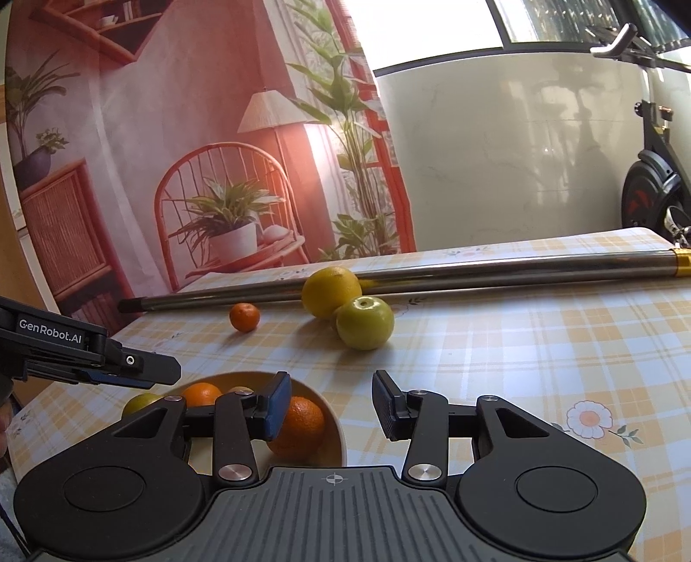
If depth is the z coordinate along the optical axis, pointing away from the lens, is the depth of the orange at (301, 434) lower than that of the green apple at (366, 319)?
Yes

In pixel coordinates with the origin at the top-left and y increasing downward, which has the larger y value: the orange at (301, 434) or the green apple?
The orange

